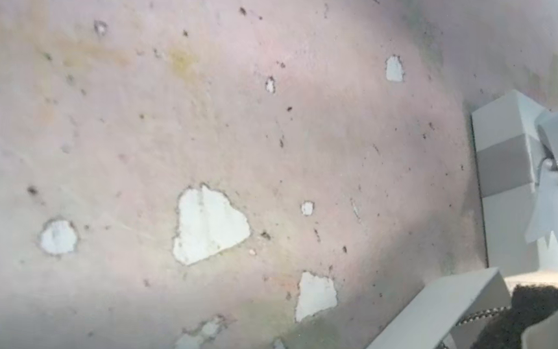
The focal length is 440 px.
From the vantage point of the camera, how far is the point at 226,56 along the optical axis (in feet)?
0.44

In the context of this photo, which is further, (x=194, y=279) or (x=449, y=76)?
(x=449, y=76)

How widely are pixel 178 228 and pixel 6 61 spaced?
0.139 ft

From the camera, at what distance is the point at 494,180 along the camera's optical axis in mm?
178

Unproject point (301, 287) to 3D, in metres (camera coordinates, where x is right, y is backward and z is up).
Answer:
(0.006, -0.123, -0.030)

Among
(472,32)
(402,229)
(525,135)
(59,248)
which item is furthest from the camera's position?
(472,32)

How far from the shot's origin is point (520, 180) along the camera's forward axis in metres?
0.17

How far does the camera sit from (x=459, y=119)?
0.19 meters

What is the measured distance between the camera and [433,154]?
0.561 feet

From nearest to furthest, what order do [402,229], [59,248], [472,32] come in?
[59,248] → [402,229] → [472,32]

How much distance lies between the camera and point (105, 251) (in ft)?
0.34

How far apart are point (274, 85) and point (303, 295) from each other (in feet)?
0.19

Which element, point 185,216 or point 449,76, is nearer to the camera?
point 185,216

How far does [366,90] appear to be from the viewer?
16.0 cm

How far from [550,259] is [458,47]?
0.10 meters

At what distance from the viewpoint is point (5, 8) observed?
111 millimetres

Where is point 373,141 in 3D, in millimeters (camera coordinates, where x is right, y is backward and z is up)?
(33, -155, 10)

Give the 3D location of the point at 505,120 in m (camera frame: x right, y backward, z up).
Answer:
(0.098, -0.181, 0.023)

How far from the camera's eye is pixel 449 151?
178 millimetres

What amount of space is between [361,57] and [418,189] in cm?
4.8

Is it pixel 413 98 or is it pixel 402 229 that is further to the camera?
pixel 413 98
